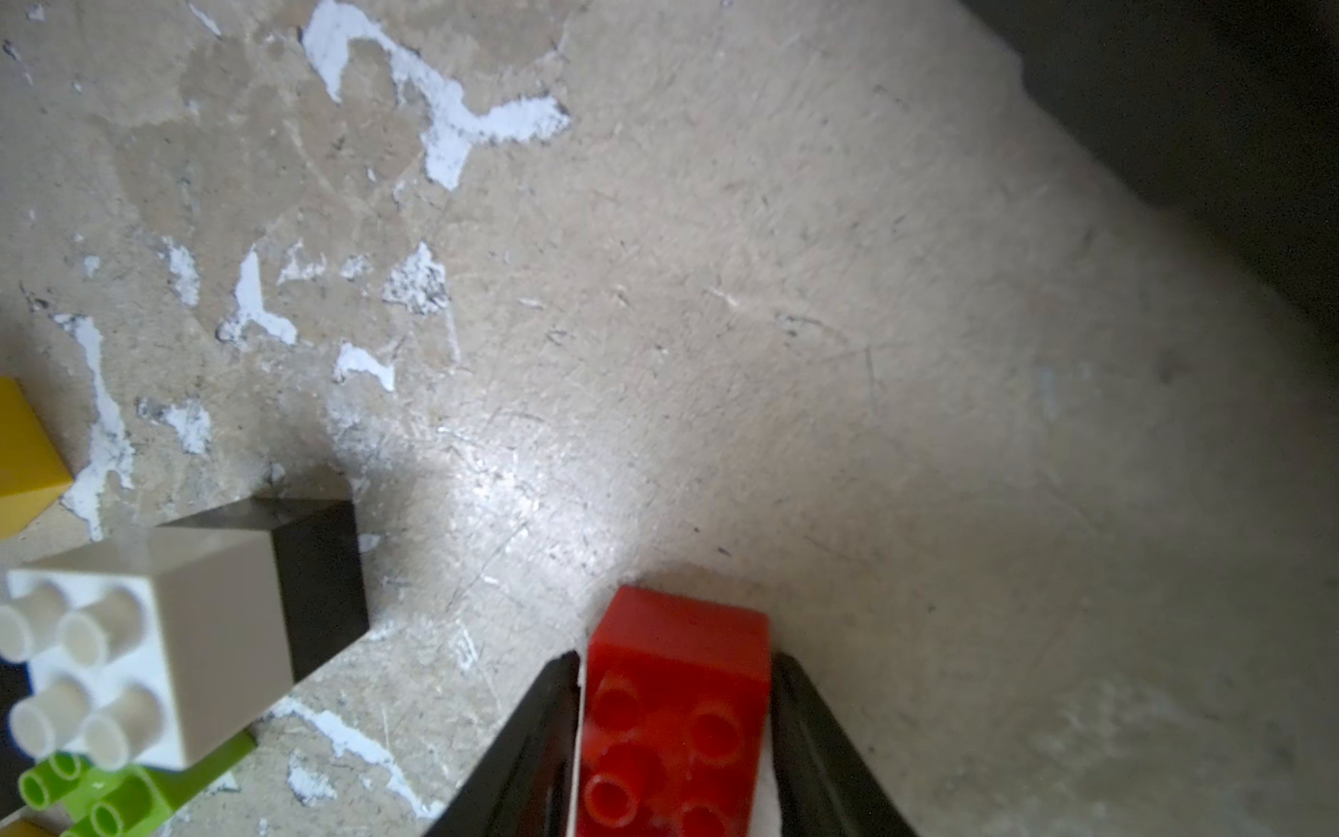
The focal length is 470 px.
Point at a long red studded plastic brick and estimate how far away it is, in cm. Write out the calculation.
Location: (681, 655)
Edge pixels: (585, 710), (763, 723)
Apparent size = √((763 − 585)² + (723 − 710)²) = 178 px
Physical size ≈ 3.0 cm
Distance from the camera = focal length × physical size / apparent size = 470 × 3.0 / 178 = 7.9 cm
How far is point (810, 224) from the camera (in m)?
0.085
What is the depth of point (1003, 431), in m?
0.083
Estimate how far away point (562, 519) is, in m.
0.101
